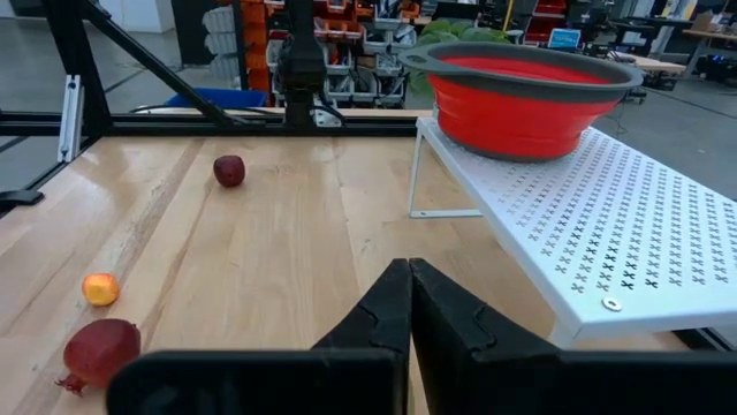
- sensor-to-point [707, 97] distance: 201.8 inches
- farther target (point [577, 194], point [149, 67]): Point [149, 67]
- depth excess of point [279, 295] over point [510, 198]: 3.4 inches
